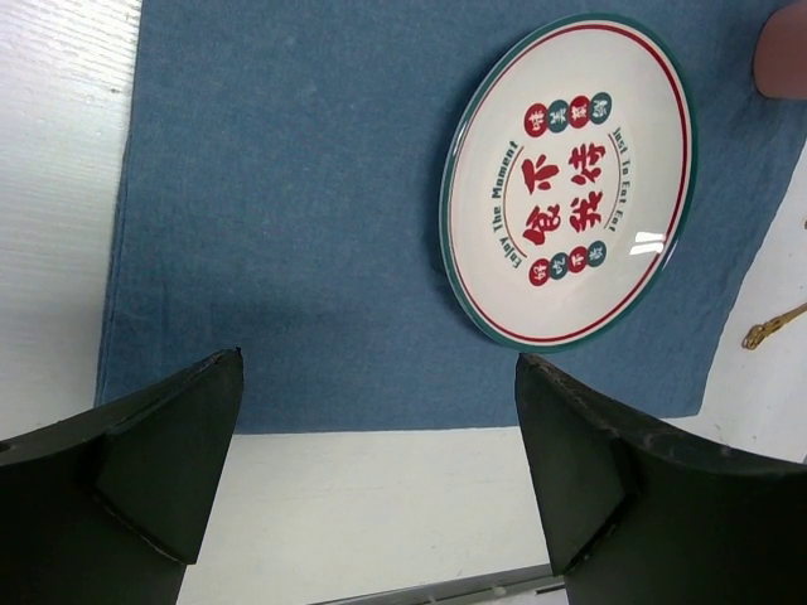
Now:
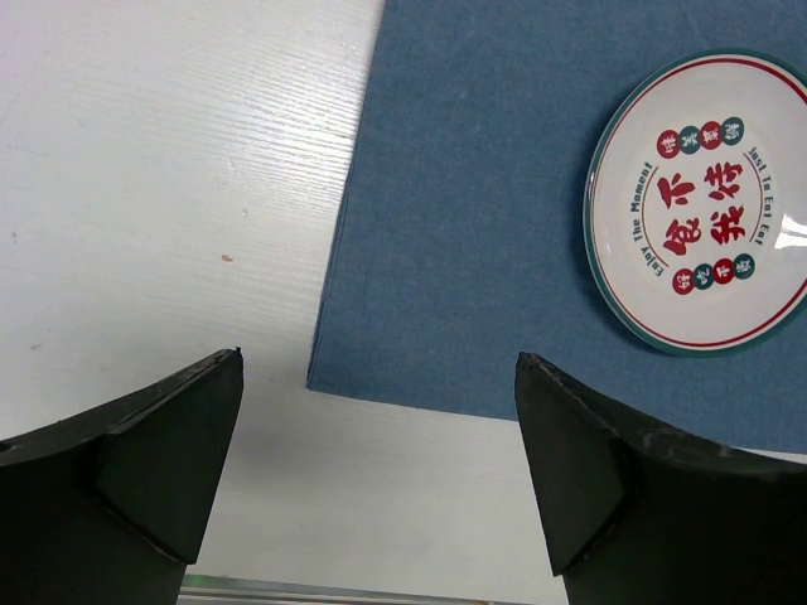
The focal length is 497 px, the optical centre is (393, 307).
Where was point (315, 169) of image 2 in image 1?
[72, 145]
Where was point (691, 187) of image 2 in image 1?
[555, 170]
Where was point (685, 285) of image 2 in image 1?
[541, 276]
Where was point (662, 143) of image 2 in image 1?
[530, 118]
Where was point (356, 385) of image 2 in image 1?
hidden
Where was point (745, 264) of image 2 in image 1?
[598, 251]
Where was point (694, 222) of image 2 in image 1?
[554, 209]
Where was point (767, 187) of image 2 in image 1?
[625, 171]
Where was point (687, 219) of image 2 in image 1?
[548, 206]
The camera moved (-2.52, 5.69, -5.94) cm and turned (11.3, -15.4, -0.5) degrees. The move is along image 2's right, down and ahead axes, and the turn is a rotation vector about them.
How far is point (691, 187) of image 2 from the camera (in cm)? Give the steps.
Match in image 1: (555, 170)
Lens distortion: small
With the camera's turn undone = (555, 170) rotated by (-11.3, 15.4, 0.5) degrees = (713, 263)
Parallax in y = 263 - 187 = 76 px
Pixels from centre = 263 - 307 = -44 px
Depth = (focal length × move down - pixels from centre × move ahead) / parallax = (497 × 5.69 - (-44) × (-5.94)) / 76 = (2827.93 - 261.36) / 76 = 2566.57 / 76 = 33.8 cm
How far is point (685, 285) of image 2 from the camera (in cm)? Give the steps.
Match in image 1: (541, 276)
Lens distortion: small
With the camera's turn undone = (541, 276) rotated by (-11.3, 15.4, 0.5) degrees = (706, 380)
Parallax in y = 380 - 285 = 95 px
Pixels from centre = 380 - 307 = 73 px
Depth = (focal length × move down - pixels from centre × move ahead) / parallax = (497 × 5.69 - 73 × (-5.94)) / 95 = (2827.93 - (-433.62)) / 95 = 3261.55 / 95 = 34.3 cm
